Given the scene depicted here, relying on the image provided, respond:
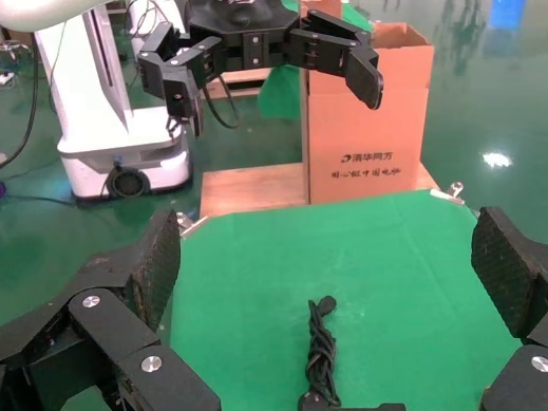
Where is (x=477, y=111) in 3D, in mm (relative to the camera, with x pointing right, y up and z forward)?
(1177, 542, 2581)

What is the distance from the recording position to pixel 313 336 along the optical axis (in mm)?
693

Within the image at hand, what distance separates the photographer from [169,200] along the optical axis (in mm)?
2349

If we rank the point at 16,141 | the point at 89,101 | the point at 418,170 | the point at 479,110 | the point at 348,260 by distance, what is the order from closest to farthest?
the point at 348,260 → the point at 418,170 → the point at 89,101 → the point at 479,110 → the point at 16,141

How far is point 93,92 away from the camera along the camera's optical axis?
2156mm

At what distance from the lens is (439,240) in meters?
0.855

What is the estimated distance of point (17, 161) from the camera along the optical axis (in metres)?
2.822

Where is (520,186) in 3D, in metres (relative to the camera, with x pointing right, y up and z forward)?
(1.081, 0.083, 1.956)

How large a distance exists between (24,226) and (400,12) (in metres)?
3.600

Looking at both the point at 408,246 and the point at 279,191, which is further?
the point at 279,191

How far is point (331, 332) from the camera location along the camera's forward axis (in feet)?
2.317

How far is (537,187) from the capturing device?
1944 millimetres

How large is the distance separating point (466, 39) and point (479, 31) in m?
0.301

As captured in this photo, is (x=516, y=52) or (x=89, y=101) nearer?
(x=89, y=101)

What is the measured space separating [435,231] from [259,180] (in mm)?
1517

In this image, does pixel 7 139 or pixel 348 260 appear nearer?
pixel 348 260

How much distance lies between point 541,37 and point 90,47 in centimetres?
337.7

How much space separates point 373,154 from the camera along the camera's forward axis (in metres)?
1.644

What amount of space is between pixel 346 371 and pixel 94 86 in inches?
75.72

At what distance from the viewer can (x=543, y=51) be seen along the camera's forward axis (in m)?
3.283

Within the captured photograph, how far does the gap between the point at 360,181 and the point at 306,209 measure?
78.5cm

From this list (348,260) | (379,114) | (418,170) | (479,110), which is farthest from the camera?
(479,110)

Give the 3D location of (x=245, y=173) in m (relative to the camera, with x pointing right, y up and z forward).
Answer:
(-0.144, 0.164, 2.398)
